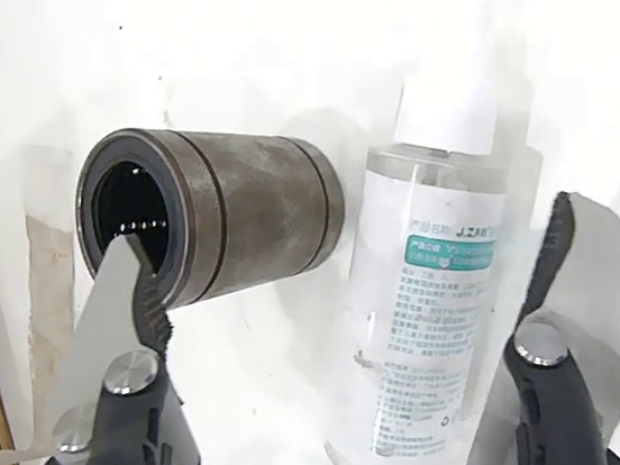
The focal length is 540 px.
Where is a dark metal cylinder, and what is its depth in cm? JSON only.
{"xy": [239, 212], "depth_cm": 14.7}
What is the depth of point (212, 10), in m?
0.216
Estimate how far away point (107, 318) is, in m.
0.092
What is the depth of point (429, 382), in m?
0.141
